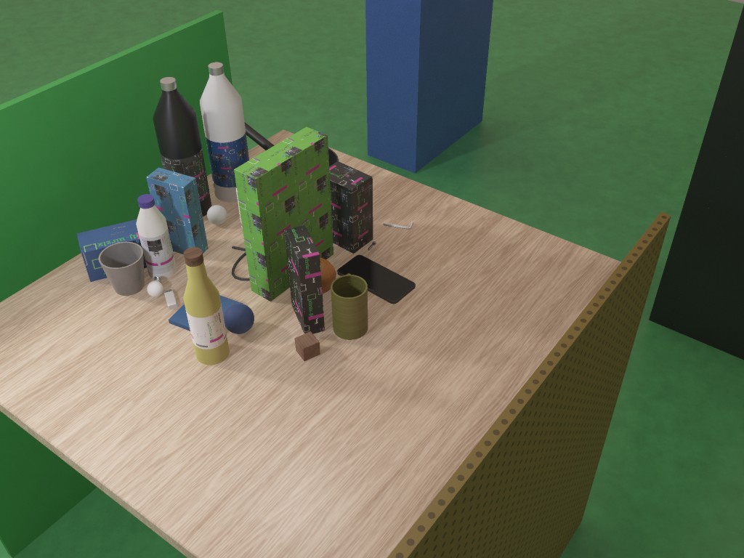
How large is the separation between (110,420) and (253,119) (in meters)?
2.805

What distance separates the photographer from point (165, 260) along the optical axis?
155.1 cm

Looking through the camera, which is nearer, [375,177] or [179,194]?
[179,194]

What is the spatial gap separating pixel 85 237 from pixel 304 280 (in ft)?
1.641

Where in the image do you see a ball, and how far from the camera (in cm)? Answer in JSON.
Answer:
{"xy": [216, 214], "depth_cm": 168.7}

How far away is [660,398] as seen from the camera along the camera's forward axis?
2.501 meters

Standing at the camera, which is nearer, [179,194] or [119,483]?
[119,483]

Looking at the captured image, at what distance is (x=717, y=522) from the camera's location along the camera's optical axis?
216.1 cm

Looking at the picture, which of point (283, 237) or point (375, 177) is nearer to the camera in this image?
point (283, 237)

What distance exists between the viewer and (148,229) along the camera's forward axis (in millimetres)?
1495

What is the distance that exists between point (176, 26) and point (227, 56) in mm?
3052

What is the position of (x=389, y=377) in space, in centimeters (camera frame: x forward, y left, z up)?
(136.9, -3.0, -17.2)

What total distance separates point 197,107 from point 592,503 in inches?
60.04

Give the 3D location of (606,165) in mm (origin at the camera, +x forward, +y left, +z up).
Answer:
(3556, -1062, 516)

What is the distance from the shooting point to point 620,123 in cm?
384.8

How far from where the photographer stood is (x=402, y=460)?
1235mm

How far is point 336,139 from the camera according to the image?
3748mm

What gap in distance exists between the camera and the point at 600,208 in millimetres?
3297
